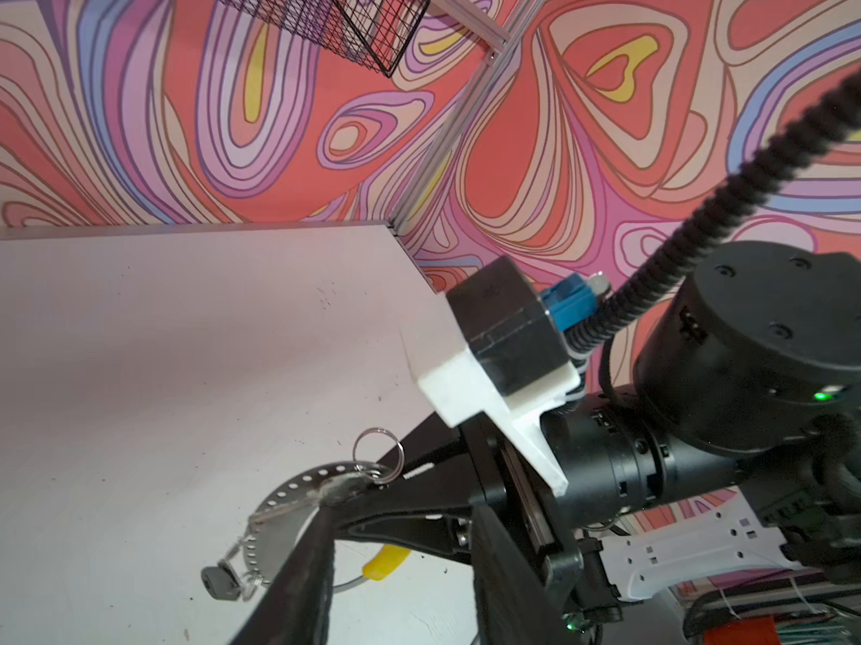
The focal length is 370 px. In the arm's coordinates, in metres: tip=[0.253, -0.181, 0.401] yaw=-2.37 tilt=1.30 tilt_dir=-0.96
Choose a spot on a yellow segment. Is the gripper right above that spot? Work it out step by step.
Yellow segment: pixel (384, 560)
Spot straight below the gripper: below the picture
Offset right in the picture: about 0.065 m
Offset up in the picture: about 0.030 m
Picture right, in the arm's axes = (cos(yaw), sin(yaw)) = (cos(-2.37), sin(-2.37)) = (-0.717, -0.697)
Picture up, in the arm's axes = (-sin(yaw), cos(yaw)) = (0.697, -0.717)
Move = offset right * picture right + offset up * picture up = 0.065 * (-0.717, -0.697) + 0.030 * (0.697, -0.717) = (-0.026, -0.067) m
New position = tip + move = (0.253, -0.181) + (-0.026, -0.067) = (0.227, -0.248) m
Distance to move = sqrt((-0.026)^2 + (-0.067)^2) = 0.072 m
Lined up (within 0.02 m)? 0.072 >= 0.02, so no
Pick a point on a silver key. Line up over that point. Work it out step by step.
Silver key: pixel (307, 500)
Spot straight below the gripper: below the picture
Offset right in the picture: about 0.000 m
Offset up in the picture: about 0.036 m
Picture right, in the arm's axes = (cos(yaw), sin(yaw)) = (cos(-2.37), sin(-2.37)) = (-0.717, -0.697)
Picture up, in the arm's axes = (-sin(yaw), cos(yaw)) = (0.697, -0.717)
Move = offset right * picture right + offset up * picture up = 0.000 * (-0.717, -0.697) + 0.036 * (0.697, -0.717) = (0.025, -0.026) m
New position = tip + move = (0.253, -0.181) + (0.025, -0.026) = (0.278, -0.207) m
Distance to move = sqrt(0.025^2 + (-0.026)^2) = 0.036 m
Lined up before moving (within 0.02 m)? 0.036 >= 0.02, so no
